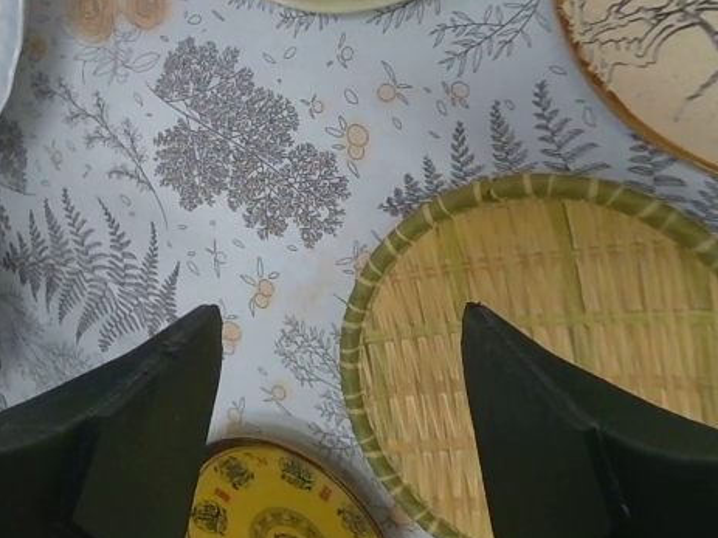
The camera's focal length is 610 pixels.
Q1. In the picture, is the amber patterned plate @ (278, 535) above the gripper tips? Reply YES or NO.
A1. NO.

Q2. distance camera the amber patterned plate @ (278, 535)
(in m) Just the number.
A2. 0.35

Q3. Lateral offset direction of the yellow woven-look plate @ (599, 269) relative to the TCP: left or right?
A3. right

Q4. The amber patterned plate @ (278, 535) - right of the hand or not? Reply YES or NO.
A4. NO.

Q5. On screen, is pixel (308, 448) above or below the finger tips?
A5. Below.

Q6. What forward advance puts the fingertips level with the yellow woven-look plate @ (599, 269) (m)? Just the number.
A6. 0.06

